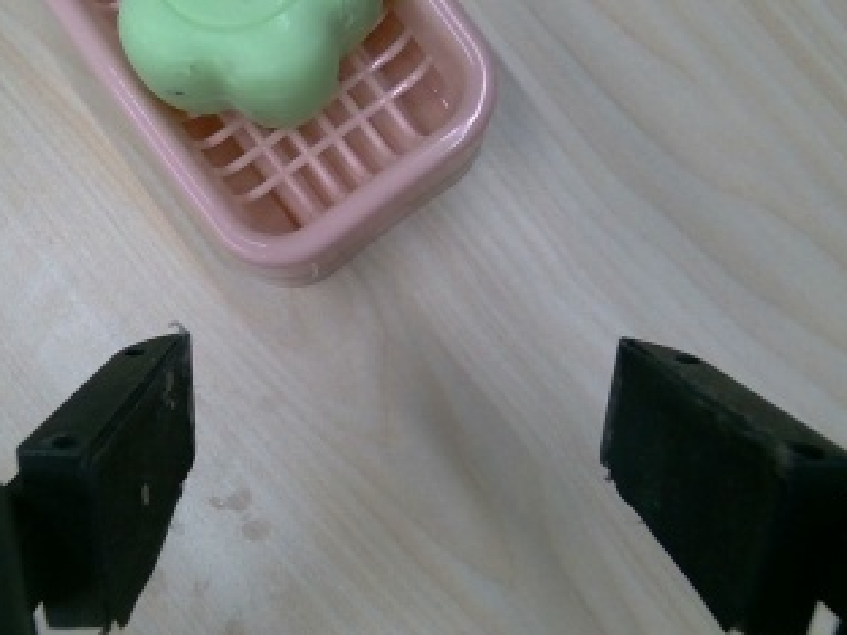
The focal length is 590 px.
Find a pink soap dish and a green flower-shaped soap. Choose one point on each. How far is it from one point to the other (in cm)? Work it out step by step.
Pink soap dish: pixel (297, 194), depth ≈ 16.6 cm
Green flower-shaped soap: pixel (242, 55), depth ≈ 13.2 cm
Difference in the image plane ≈ 2.6 cm
Depth difference = 16.6 - 13.2 = 3.4 cm
Total distance = √(difference in the image plane² + depth difference²) = √(2.6² + 3.4²) = 4.3 cm
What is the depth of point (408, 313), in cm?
17.9
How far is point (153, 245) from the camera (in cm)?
18.4
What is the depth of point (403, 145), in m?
0.165
